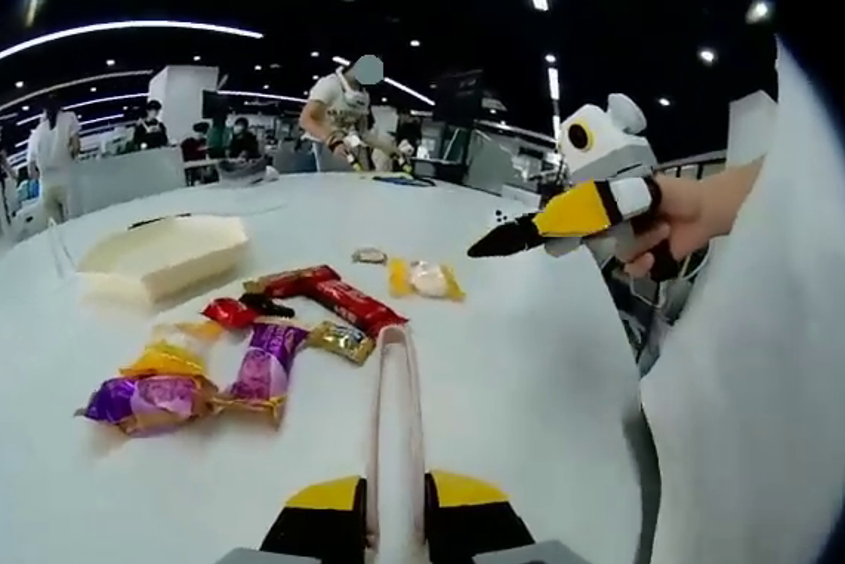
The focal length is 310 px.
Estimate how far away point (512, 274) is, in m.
0.404
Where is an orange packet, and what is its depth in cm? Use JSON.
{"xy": [425, 277], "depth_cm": 29.5}
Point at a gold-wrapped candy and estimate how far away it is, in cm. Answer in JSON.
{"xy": [341, 342], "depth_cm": 20.2}
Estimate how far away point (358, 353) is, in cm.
19.9
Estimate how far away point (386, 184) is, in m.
1.181
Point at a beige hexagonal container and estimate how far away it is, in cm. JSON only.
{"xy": [166, 256], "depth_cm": 29.5}
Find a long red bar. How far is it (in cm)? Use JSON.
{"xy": [351, 301], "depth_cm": 24.0}
